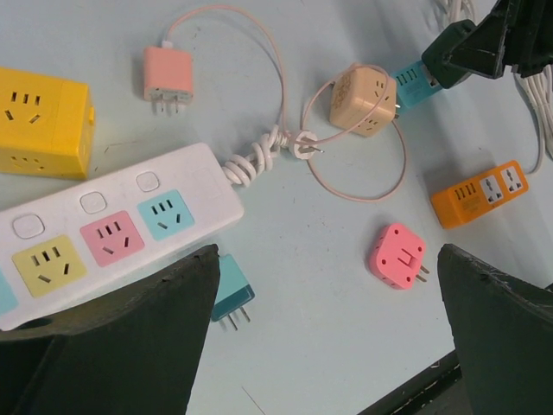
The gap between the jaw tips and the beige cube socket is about 29cm.
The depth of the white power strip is 27cm.
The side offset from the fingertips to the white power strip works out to 18cm left.
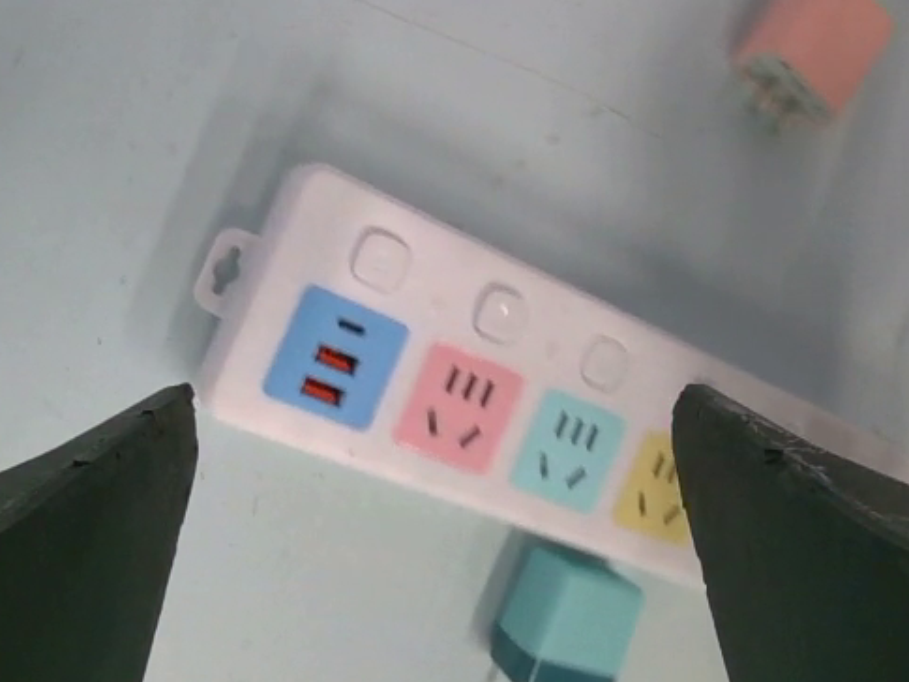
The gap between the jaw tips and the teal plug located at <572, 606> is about 16cm.
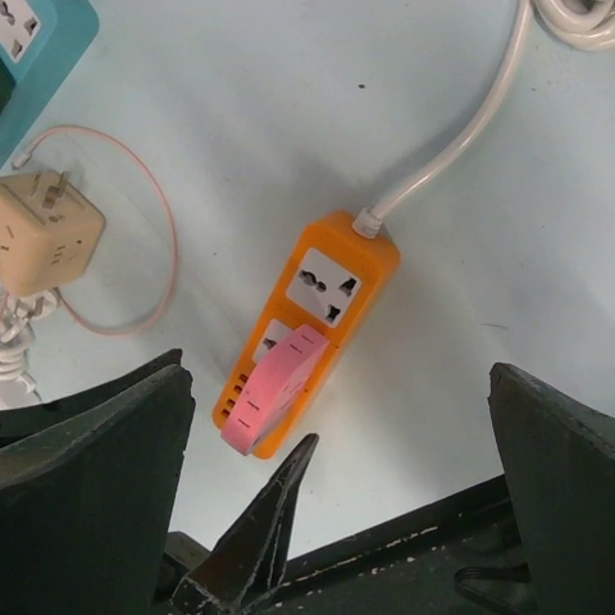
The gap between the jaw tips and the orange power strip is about 14cm.
